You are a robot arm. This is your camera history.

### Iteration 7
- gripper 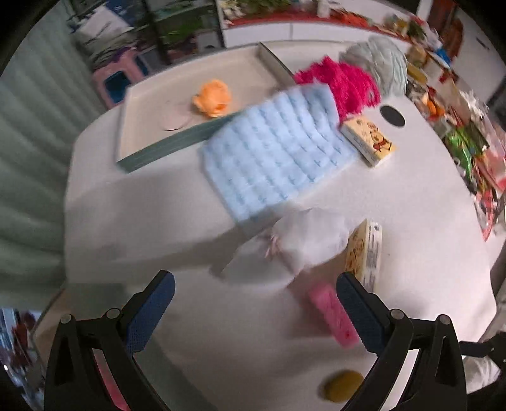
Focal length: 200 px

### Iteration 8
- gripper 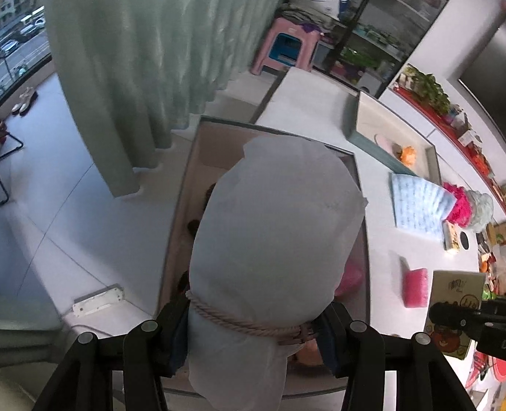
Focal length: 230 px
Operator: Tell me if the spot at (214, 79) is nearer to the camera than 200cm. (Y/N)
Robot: Y
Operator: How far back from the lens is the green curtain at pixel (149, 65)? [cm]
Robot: 55.9cm or so.
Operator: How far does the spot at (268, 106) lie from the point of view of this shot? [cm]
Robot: The camera is 42.9cm from the spot at (268, 106).
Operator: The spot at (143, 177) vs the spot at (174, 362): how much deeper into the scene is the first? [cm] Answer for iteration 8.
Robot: Looks like 84.0cm.
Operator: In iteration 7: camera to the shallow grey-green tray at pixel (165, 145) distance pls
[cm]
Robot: Around 23.2cm.
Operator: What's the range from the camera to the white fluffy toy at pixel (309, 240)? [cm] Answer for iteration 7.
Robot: The depth is 15.1cm.
